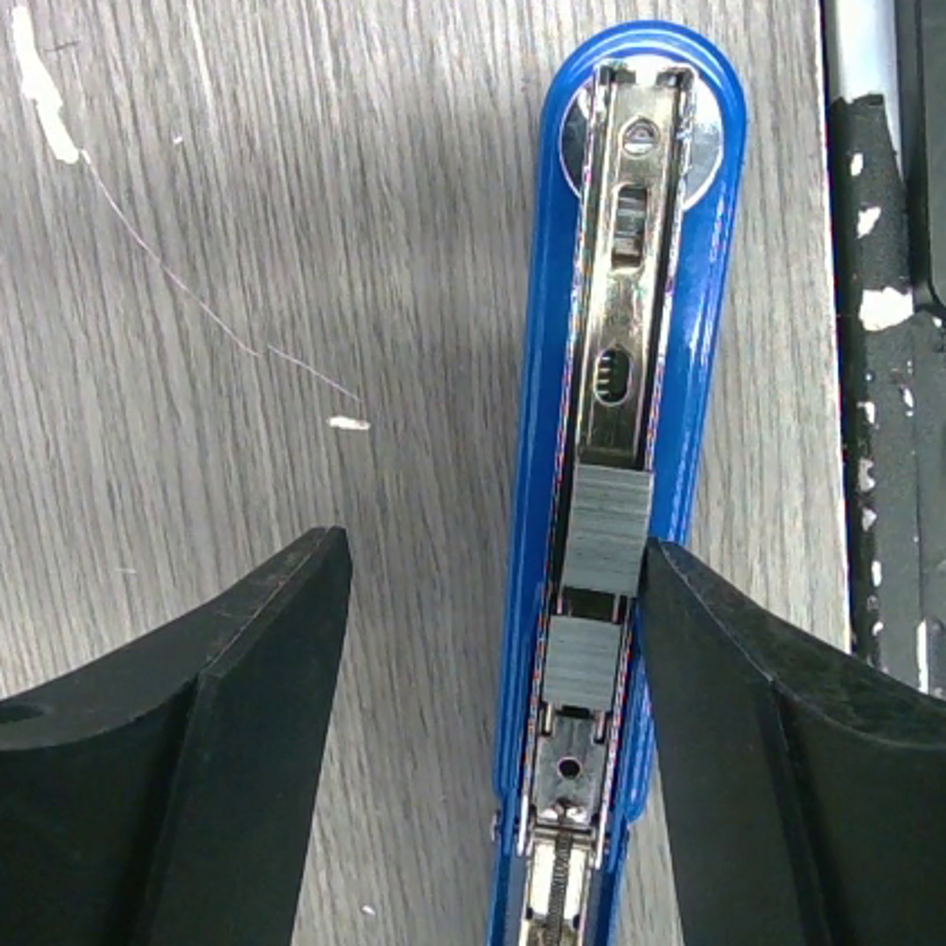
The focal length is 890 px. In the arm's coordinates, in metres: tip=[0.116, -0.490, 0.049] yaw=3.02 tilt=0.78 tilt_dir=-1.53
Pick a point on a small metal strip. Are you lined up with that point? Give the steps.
Small metal strip: at (607, 520)
Going straight down, the gripper lands at: (505, 528)
Gap right in the image ≈ 0.019 m
Gap up in the image ≈ 0.006 m
Image right, in the arm's axes = (cos(yaw), sin(yaw)) = (cos(3.02), sin(3.02)) = (-0.993, 0.121)
Image up, in the arm's axes = (-sin(yaw), cos(yaw)) = (-0.121, -0.993)
Move = gap right × image right + gap up × image up = 0.019 × (-0.993, 0.121) + 0.006 × (-0.121, -0.993) = (-0.020, -0.004) m
Target = tip + move = (0.116, -0.490) + (-0.020, -0.004) = (0.096, -0.494) m
Length of the move = √((-0.020)² + (-0.004)²) = 0.02040 m
Lined up (within 0.02 m)? 0.02040 ≥ 0.02, so no
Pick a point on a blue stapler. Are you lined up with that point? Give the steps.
Blue stapler: at (643, 122)
Going straight down, the gripper lands at: (505, 528)
Gap right in the image ≈ 0.024 m
Gap up in the image ≈ 0.069 m
Image right, in the arm's axes = (cos(yaw), sin(yaw)) = (cos(3.02), sin(3.02)) = (-0.993, 0.121)
Image up, in the arm's axes = (-sin(yaw), cos(yaw)) = (-0.121, -0.993)
Move = gap right × image right + gap up × image up = 0.024 × (-0.993, 0.121) + 0.069 × (-0.121, -0.993) = (-0.032, -0.066) m
Target = tip + move = (0.116, -0.490) + (-0.032, -0.066) = (0.084, -0.556) m
Length of the move = √((-0.032)² + (-0.066)²) = 0.073 m
Lined up (within 0.02 m)? 0.073 ≥ 0.02, so no
